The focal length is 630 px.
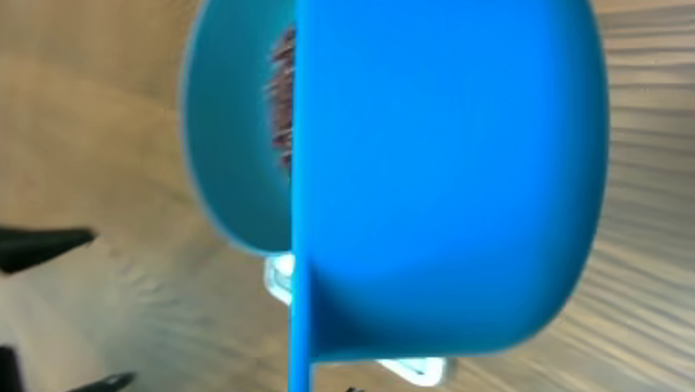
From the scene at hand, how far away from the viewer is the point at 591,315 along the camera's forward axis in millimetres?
303

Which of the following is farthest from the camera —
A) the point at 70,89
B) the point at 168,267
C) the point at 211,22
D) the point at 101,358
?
the point at 70,89

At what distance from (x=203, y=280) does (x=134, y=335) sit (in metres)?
0.137

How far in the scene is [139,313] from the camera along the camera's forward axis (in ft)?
1.981

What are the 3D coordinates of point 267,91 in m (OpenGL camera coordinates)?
(-0.050, 0.064, -0.384)

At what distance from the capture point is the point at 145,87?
60.7 cm

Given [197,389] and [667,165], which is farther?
[197,389]

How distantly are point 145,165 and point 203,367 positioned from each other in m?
0.207

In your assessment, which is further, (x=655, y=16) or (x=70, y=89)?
(x=70, y=89)

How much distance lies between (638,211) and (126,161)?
1.631ft

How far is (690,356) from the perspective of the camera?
27.3 cm

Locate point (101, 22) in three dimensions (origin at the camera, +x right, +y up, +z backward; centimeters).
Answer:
(-27.3, 19.3, -68.2)

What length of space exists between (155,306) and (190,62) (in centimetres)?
30.0

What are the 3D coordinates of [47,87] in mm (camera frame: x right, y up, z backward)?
(-387, 139, -787)

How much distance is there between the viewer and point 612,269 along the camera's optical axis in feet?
0.974

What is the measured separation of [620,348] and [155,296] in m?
0.425

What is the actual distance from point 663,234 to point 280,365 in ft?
0.910

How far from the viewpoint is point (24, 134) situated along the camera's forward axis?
0.845 meters

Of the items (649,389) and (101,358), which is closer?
(649,389)

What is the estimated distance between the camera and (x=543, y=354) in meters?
0.318

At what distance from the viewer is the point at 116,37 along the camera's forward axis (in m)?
0.654

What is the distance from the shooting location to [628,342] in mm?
291

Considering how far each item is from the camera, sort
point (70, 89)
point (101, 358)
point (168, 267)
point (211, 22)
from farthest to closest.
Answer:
point (70, 89)
point (101, 358)
point (168, 267)
point (211, 22)
